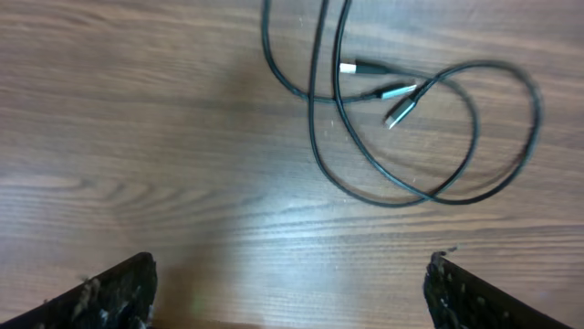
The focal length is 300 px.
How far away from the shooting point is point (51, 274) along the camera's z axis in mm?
346

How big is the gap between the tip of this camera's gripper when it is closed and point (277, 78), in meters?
0.190

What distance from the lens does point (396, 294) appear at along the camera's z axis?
1.115 feet

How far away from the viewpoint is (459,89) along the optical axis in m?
0.251

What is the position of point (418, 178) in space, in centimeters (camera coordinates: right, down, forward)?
(12.1, 1.3, 28.4)

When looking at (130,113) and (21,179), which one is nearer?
(130,113)

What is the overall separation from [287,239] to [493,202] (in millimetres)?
210

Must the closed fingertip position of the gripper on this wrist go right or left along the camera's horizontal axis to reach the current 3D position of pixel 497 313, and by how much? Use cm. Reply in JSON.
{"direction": "right", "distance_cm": 4.5}

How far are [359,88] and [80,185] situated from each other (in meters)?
0.289

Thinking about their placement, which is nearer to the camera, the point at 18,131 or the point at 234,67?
the point at 234,67

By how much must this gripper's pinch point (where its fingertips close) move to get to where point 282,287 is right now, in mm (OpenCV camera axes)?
(-11, 107, 246)

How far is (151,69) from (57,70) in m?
0.083

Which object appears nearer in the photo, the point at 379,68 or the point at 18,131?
the point at 379,68

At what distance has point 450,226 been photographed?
30.3 cm

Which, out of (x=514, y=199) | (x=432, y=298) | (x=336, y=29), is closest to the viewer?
(x=432, y=298)

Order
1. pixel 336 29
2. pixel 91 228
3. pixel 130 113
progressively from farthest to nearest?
pixel 91 228, pixel 130 113, pixel 336 29

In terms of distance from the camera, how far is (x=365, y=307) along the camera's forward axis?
0.349 meters

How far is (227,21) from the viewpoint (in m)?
0.237

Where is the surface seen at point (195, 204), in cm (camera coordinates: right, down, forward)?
(-9.9, 4.0, 30.3)

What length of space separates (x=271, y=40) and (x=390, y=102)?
0.114m

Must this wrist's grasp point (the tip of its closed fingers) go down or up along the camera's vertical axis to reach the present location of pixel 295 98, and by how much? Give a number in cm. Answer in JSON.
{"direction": "up", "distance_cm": 9.2}

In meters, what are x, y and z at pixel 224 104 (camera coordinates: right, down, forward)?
(-0.061, -0.054, 0.263)

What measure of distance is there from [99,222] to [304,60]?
0.271 m

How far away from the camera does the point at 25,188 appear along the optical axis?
0.993 ft

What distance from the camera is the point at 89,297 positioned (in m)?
0.066

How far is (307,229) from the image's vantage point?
31.0cm

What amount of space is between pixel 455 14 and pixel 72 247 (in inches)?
17.38
